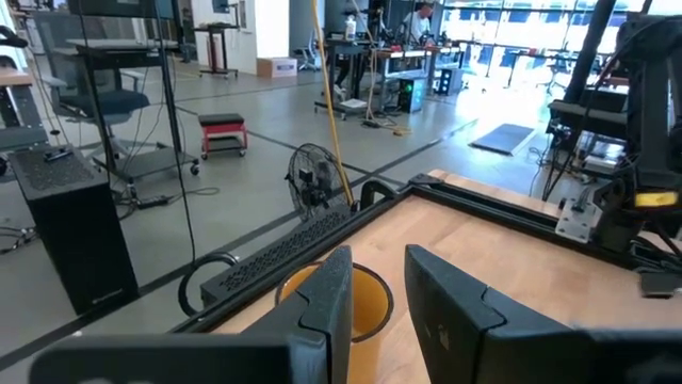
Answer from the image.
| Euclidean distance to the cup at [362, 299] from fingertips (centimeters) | 28.3 |
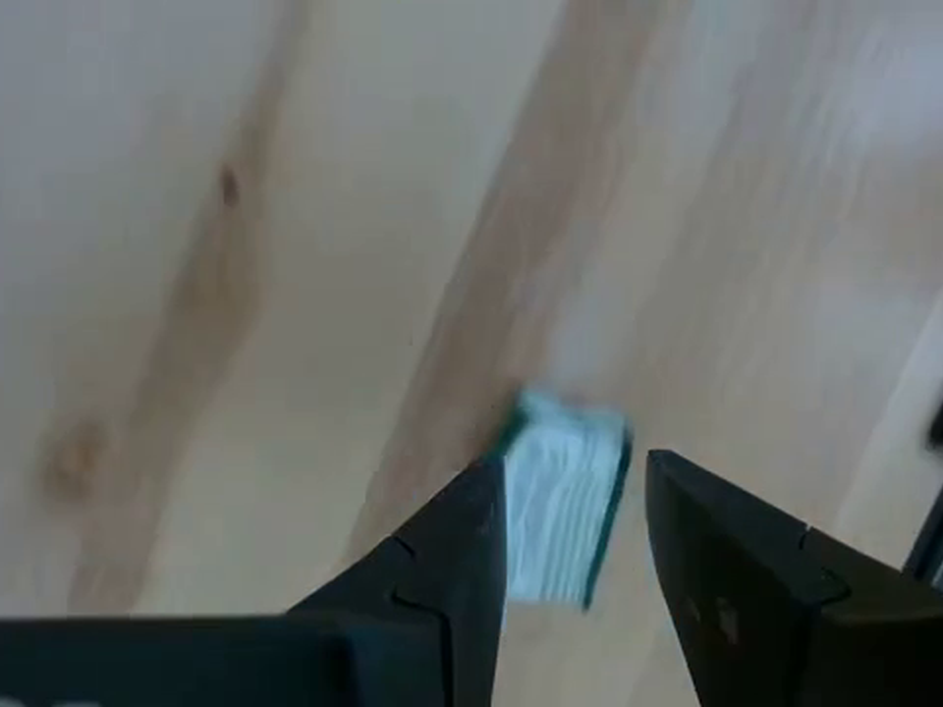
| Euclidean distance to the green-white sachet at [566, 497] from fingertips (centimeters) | 5.8 |
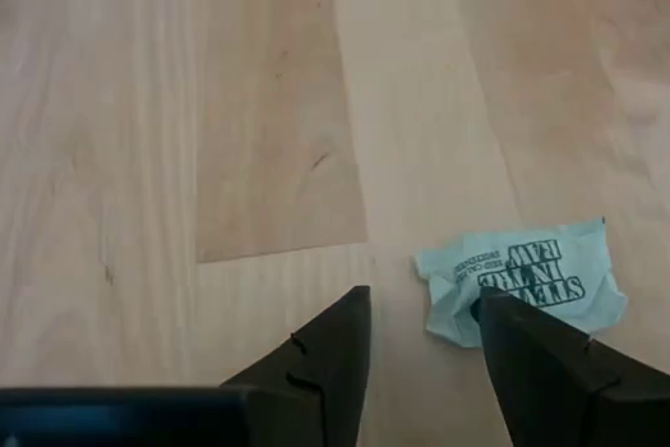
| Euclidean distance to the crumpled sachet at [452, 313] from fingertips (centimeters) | 0.9 |
